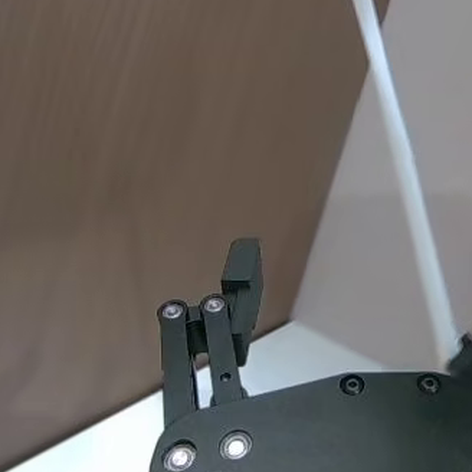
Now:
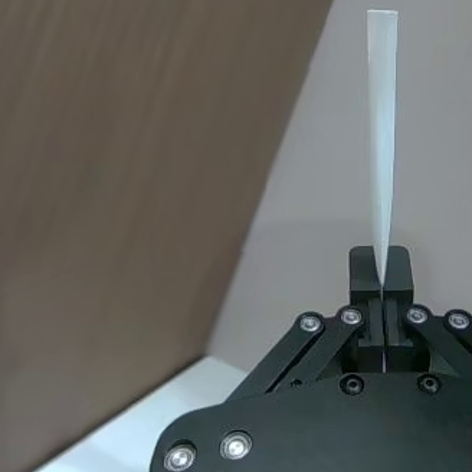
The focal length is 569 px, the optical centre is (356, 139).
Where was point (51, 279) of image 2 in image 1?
[220, 204]
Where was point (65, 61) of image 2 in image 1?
[205, 23]
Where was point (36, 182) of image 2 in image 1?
[197, 122]
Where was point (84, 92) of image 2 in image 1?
[223, 48]
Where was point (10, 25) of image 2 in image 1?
out of view
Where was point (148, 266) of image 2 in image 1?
[300, 200]
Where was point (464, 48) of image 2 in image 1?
out of view
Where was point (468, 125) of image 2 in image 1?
out of view
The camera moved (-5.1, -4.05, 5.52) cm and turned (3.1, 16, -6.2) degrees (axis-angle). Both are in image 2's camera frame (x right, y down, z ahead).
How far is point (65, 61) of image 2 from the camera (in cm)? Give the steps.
Same point in image 1: (205, 23)
Lens distortion: small
With the camera's turn undone = (205, 23) rotated by (-3.1, -16, 6.2) degrees = (33, 16)
Disparity in y = 16 - 61 = -45 px
Pixels from centre = 16 - 139 = -123 px
Depth = (focal length * move down - pixels from centre * move ahead) / disparity = (569 * (-4.05) - (-123) * 5.52) / (-45) = (-2304.45 - (-678.96)) / (-45) = -1625.49 / (-45) = 36.1 cm
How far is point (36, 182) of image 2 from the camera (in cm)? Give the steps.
Same point in image 1: (197, 122)
Lens distortion: small
With the camera's turn undone = (197, 122) rotated by (-3.1, -16, 6.2) degrees = (8, 124)
Disparity in y = 124 - 182 = -58 px
Pixels from centre = 124 - 139 = -15 px
Depth = (focal length * move down - pixels from centre * move ahead) / disparity = (569 * (-4.05) - (-15) * 5.52) / (-58) = (-2304.45 - (-82.8)) / (-58) = -2221.65 / (-58) = 38.3 cm
